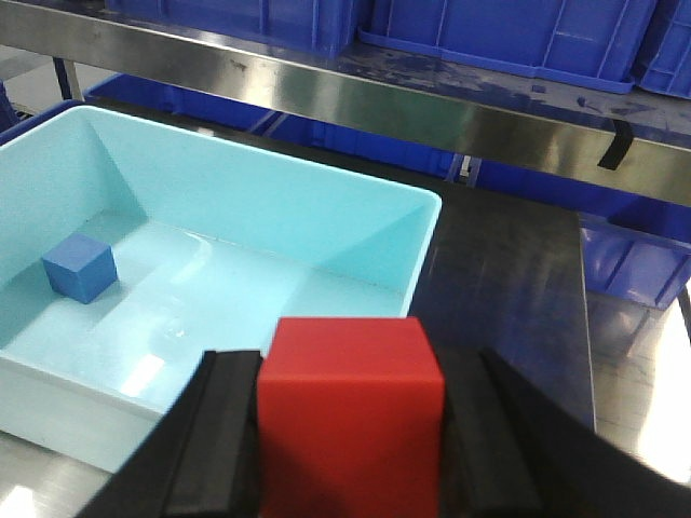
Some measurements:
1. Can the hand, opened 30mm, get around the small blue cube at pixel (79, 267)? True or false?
false
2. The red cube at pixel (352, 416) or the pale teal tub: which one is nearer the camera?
red cube
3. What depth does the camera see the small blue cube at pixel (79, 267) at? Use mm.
395
